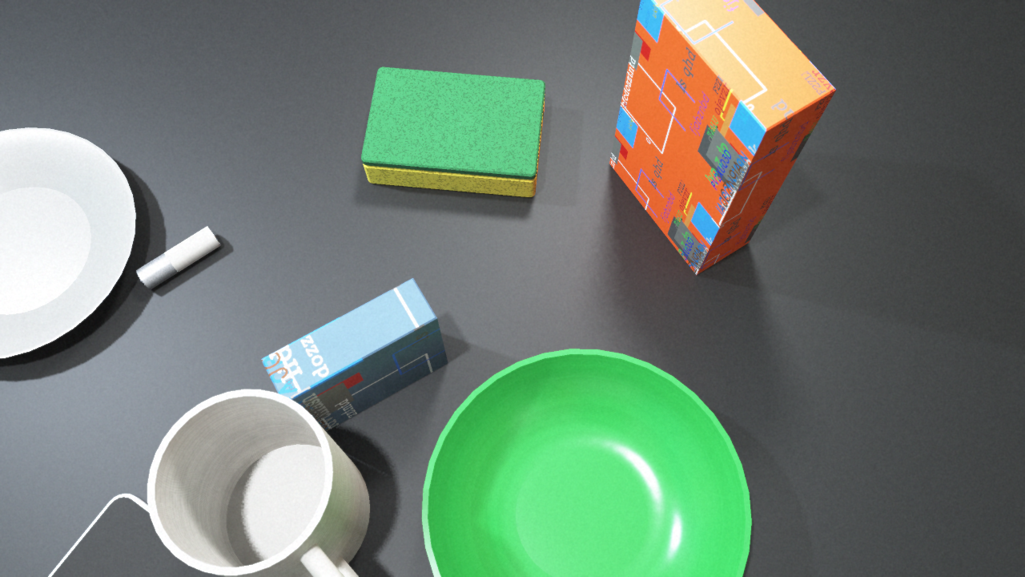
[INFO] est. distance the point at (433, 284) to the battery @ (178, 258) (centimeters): 15.5
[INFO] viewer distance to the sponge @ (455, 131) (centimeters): 55.3
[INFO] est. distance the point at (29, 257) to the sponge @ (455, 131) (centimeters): 27.5
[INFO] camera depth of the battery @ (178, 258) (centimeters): 54.0
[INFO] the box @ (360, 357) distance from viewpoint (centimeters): 44.7
